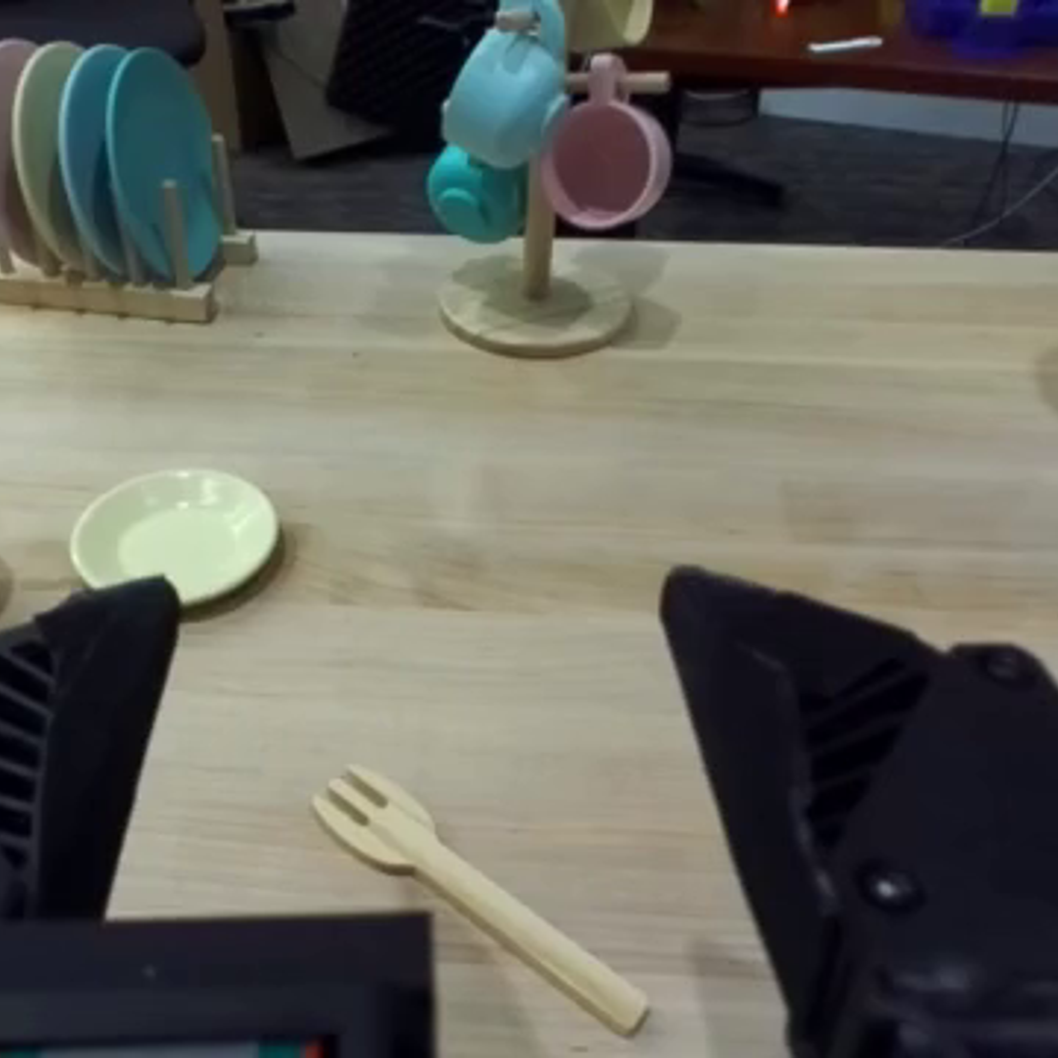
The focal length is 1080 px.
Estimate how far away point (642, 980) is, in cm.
29.2
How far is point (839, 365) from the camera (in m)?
0.53
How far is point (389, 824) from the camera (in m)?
0.32
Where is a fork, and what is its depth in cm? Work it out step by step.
Pixel: (474, 889)
Endpoints: (328, 787), (651, 1007)
Size in pixels = sqrt((651 - 328)**2 + (1007 - 787)**2) = 391 px
True size ~ 11.2 cm
Depth = focal length * true size / size in pixels = 1080 * 11.2 / 391 = 30.9 cm
